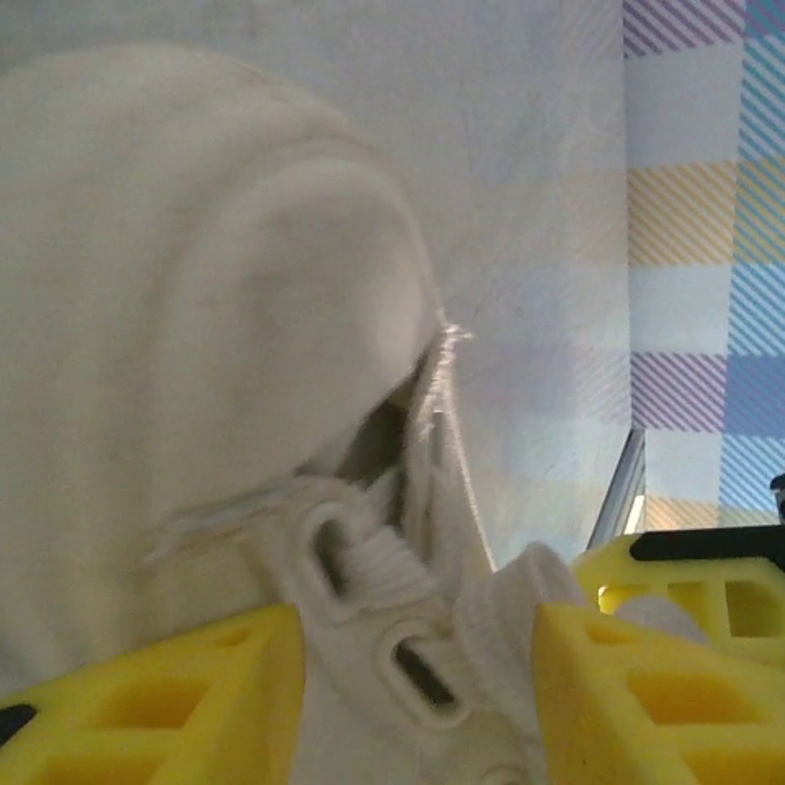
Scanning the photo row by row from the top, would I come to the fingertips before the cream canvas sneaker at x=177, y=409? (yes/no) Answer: No
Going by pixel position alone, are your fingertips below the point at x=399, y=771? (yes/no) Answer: No
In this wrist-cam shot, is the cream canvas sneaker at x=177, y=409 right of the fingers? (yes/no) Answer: No
